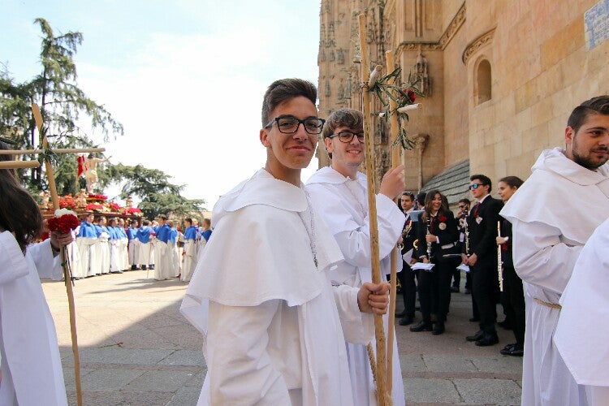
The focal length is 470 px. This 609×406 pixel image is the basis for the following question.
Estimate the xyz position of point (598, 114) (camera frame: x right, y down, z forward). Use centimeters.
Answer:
(161, -48, 256)

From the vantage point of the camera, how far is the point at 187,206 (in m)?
46.1

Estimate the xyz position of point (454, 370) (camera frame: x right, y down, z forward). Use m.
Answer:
(1.51, 1.69, 4.72)

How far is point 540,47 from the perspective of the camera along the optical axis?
717 centimetres

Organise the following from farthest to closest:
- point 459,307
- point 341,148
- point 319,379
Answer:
point 459,307 > point 341,148 > point 319,379

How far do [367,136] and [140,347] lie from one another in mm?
5092

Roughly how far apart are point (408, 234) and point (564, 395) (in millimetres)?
5291

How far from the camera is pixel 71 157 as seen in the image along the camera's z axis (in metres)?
27.2

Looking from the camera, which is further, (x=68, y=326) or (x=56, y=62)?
(x=56, y=62)

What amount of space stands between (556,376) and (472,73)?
940cm

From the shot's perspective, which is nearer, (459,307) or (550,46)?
(550,46)

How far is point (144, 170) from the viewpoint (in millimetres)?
45812

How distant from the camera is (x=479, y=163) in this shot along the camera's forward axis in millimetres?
9289

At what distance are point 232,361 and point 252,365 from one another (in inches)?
2.5

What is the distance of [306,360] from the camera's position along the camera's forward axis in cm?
161

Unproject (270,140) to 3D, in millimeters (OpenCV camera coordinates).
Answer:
(-134, -247, 1865)

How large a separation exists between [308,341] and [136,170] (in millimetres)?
47032

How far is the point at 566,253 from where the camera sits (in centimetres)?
249

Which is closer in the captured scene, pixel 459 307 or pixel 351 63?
pixel 459 307

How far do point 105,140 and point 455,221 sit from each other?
26.1 meters

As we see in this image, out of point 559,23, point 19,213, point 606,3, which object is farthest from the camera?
point 559,23

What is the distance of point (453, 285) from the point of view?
1088 centimetres

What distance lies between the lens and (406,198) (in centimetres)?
801
